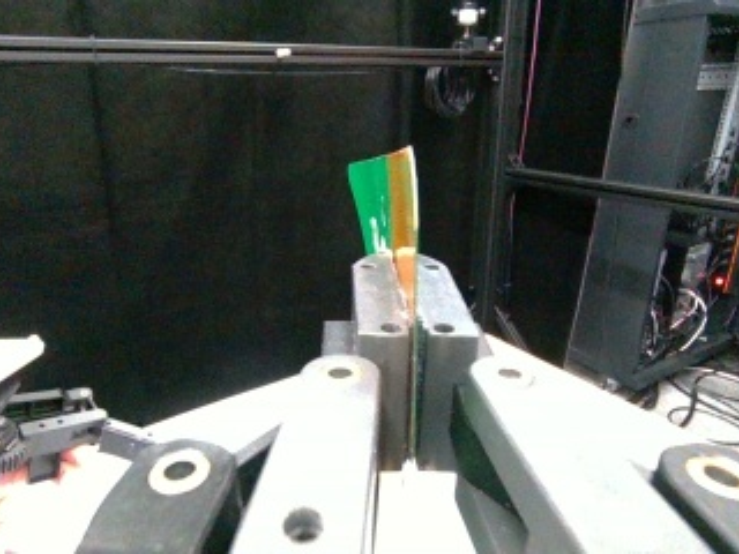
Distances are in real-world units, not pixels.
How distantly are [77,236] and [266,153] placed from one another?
41.8cm

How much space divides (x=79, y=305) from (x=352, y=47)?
0.775m

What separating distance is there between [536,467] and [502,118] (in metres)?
1.431

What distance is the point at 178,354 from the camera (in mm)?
1116

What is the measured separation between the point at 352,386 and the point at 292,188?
3.695 ft

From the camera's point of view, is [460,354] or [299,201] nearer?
[460,354]

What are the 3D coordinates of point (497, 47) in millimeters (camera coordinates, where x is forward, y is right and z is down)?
(1310, 332, -597)

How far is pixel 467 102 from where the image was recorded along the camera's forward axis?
4.471 ft

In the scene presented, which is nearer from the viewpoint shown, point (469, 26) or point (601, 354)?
point (469, 26)

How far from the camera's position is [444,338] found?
0.260 feet

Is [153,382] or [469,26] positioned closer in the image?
[153,382]

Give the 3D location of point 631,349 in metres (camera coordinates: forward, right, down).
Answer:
(1.554, 0.799, 0.222)

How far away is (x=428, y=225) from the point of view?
143.6 cm

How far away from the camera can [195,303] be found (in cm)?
110.6

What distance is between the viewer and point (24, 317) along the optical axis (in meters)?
0.923

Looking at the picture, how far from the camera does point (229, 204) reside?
1.089 m

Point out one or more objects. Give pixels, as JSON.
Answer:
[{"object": "pouch", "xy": [391, 211]}]

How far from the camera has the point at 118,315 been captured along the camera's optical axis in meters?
1.020
